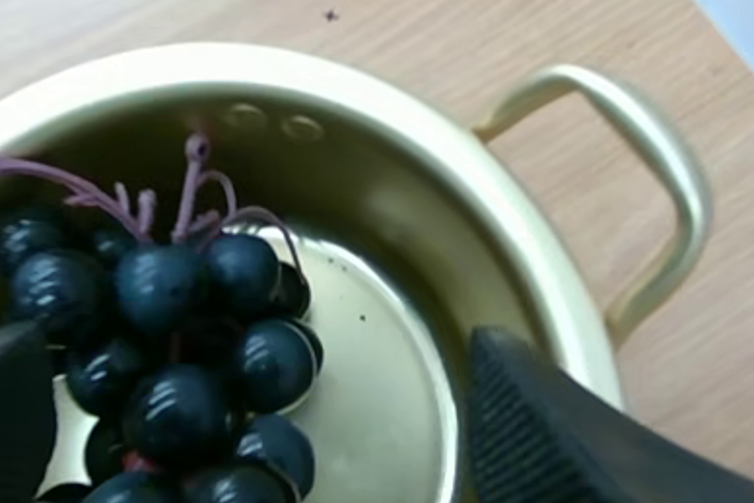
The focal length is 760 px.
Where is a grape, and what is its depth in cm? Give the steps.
Position in the image: (175, 401)
Edge pixels: (126, 442), (225, 393)
Apparent span = sqrt((225 - 126)^2 + (442 - 393)^2) = 110 px
Actual span: about 2.1 cm
Depth = focal length * actual span / apparent span = 760 * 2.1 / 110 = 14.5 cm
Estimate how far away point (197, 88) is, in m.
0.171
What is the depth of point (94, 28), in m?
0.258
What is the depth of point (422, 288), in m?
0.212
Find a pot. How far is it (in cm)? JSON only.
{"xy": [572, 342], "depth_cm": 14.6}
